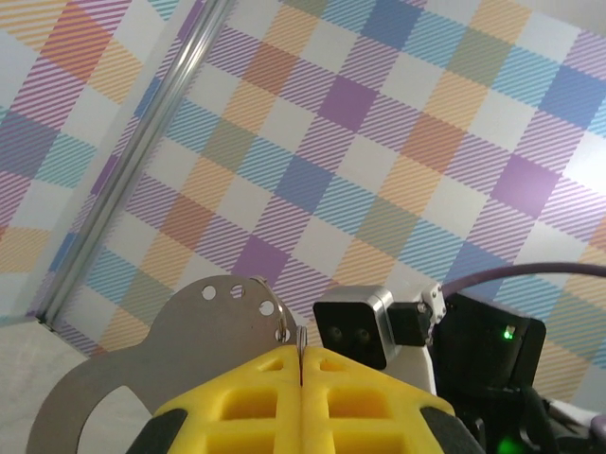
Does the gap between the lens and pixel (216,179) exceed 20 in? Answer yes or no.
yes
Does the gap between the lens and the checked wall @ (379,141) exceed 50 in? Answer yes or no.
no
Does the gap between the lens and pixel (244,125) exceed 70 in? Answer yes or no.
no
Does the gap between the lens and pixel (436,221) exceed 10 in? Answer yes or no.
yes
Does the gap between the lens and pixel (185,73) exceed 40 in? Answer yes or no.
no
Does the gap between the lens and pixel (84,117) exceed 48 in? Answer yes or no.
no
